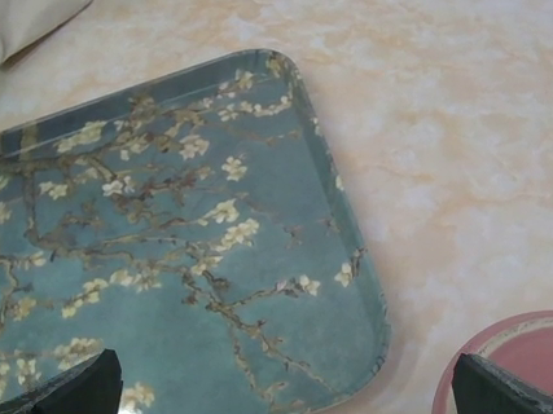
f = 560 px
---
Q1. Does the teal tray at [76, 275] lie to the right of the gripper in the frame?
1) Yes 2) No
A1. 2

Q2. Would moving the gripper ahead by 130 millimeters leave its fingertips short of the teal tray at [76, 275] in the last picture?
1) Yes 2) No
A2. 1

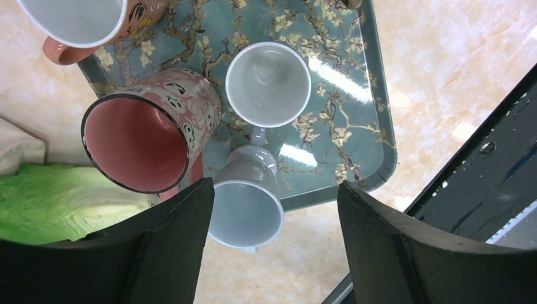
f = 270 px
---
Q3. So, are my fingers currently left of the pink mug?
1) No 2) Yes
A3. 1

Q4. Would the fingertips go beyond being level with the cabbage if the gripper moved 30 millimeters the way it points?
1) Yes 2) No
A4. 2

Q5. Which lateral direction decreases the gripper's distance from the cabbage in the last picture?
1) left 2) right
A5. 1

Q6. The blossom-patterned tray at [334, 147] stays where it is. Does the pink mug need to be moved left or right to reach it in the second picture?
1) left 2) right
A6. 2

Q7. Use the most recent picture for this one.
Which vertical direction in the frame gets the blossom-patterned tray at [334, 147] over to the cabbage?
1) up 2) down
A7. 2

